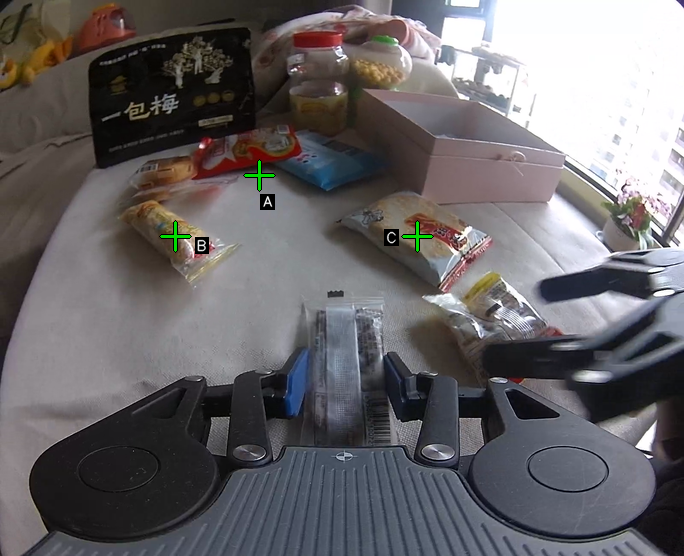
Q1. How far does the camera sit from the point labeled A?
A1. 0.310 m.

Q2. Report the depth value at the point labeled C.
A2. 0.226 m.

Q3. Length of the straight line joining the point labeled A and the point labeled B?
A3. 0.142 m.

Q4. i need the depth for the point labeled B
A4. 0.196 m.

